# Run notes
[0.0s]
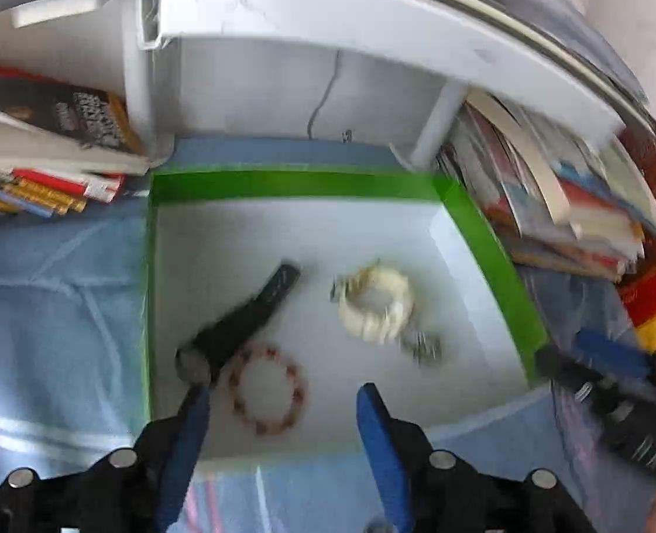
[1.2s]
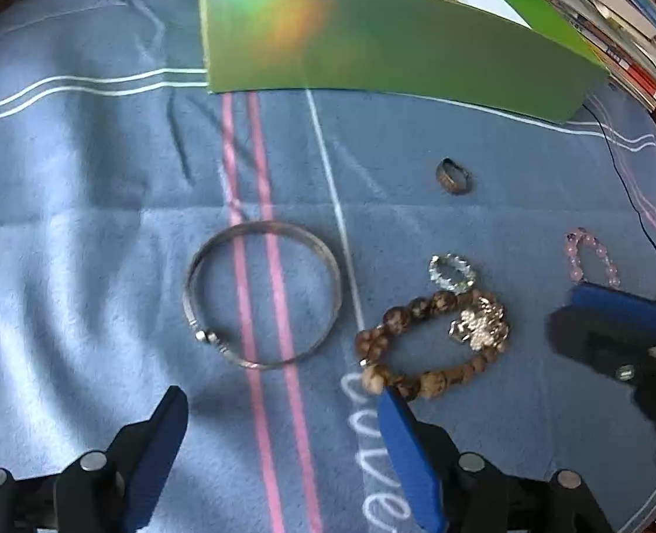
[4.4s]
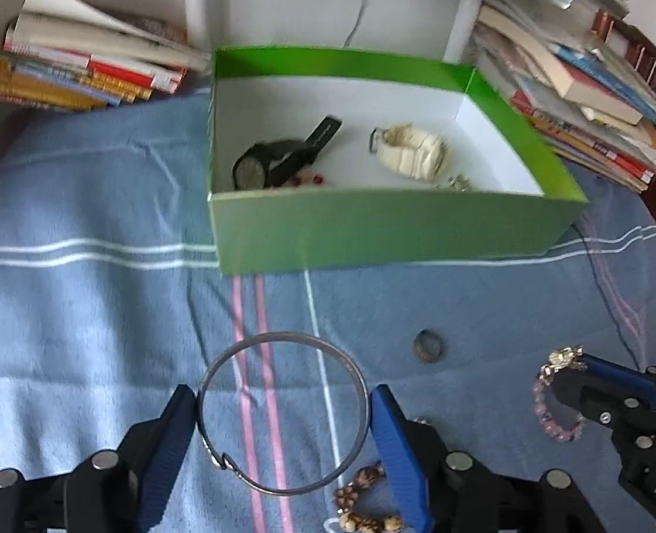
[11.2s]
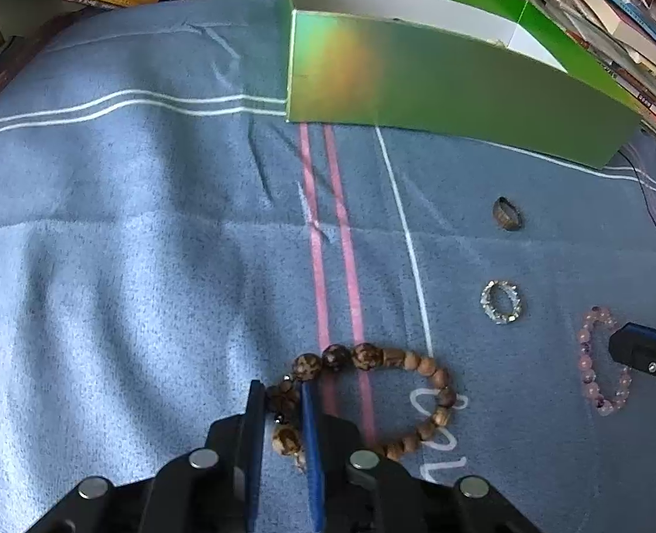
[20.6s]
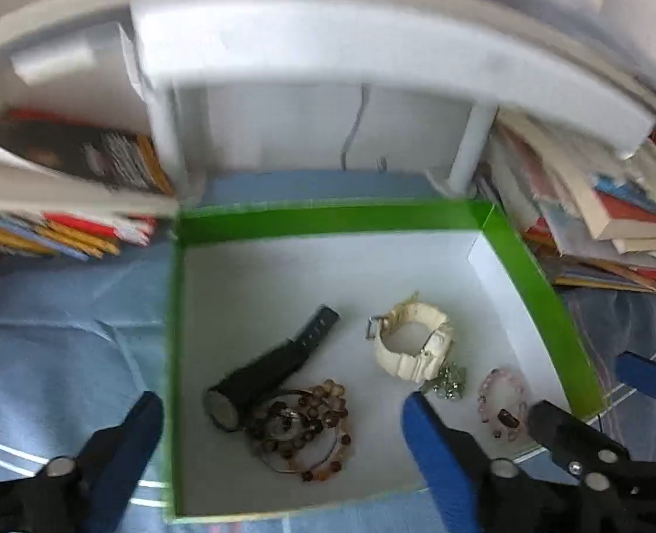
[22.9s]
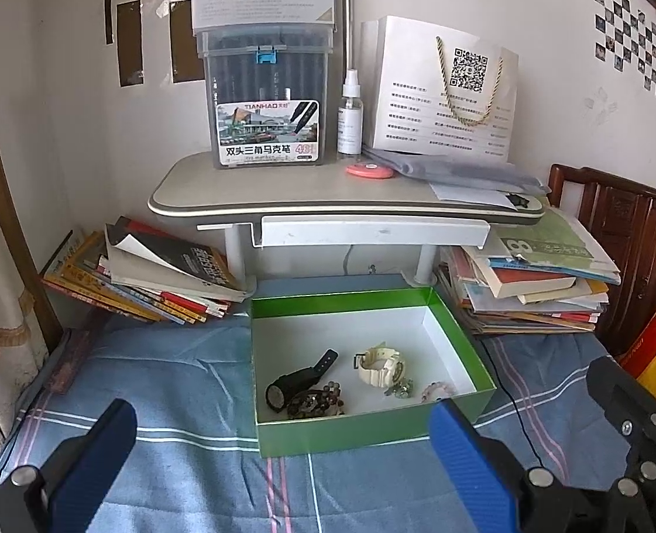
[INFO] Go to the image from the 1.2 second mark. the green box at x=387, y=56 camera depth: 0.170 m
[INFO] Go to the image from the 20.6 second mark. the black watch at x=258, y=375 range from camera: 0.216 m
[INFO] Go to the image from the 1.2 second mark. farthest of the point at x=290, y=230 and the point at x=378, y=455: the point at x=290, y=230
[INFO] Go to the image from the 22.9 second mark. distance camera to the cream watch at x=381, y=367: 0.464 m
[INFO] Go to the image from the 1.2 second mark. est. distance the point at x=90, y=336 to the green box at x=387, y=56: 0.197 m
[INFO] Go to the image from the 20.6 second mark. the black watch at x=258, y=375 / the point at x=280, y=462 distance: 0.059 m
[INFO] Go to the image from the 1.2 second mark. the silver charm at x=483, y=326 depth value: 0.145 m
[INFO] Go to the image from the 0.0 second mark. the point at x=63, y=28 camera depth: 0.241 m
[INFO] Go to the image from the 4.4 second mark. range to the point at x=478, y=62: 0.453 m
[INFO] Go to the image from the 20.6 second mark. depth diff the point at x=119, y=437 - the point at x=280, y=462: -0.132 m
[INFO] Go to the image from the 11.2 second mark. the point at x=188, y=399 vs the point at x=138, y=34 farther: the point at x=138, y=34
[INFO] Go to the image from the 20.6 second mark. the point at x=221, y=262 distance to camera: 0.277 m
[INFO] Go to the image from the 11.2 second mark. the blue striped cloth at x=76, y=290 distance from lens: 0.133 m
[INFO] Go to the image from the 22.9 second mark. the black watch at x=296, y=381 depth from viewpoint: 0.419 m
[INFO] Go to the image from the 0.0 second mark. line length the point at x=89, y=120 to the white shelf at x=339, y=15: 0.289 m
